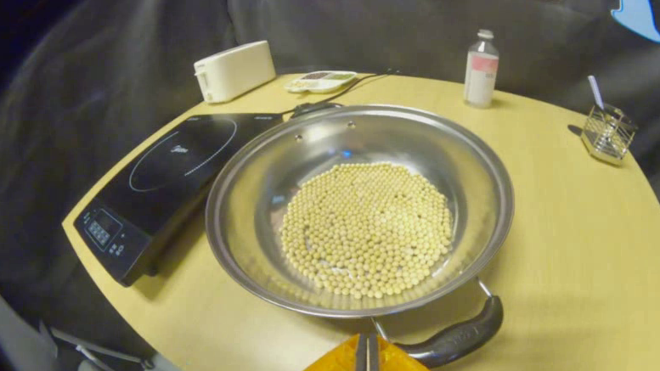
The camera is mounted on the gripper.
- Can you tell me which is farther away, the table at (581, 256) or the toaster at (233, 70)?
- Looks like the toaster.
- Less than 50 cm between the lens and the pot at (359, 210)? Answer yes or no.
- Yes.
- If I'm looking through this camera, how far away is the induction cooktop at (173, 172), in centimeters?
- It's roughly 35.3 cm from the lens.
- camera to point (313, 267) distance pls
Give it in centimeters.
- 22.9 cm.
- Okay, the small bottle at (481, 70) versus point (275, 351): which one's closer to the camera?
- Point (275, 351) is closer to the camera.
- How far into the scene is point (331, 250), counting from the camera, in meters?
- Roughly 0.242 m from the viewpoint.
